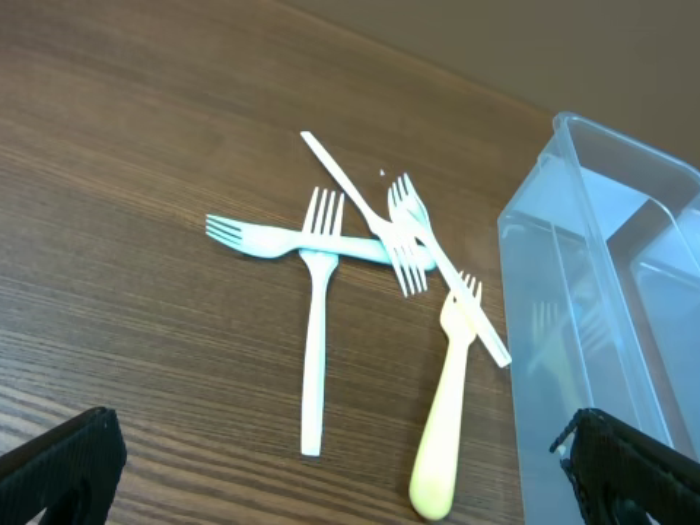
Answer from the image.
[request] The pale handle located at (438, 454) — how far ahead of the fingertips along the approach axis (cm)? Roughly is fine.
[reply] About 10 centimeters
[request] Hey, is the hand aimed at the white fork located at (321, 225) to within about 3 centimeters? Return a boolean.
[reply] False
[request] How far forward of the tool tip is the white fork located at (321, 225), along the tool axis (cm)? Roughly is fine.
[reply] About 23 centimeters
[request] Which way is the pale handle located at (438, 454) from the gripper, left or right?
[reply] Right
[request] Up or down relative to the camera picture to get the arm pointing at the pale handle located at (438, 454)?
[reply] Down
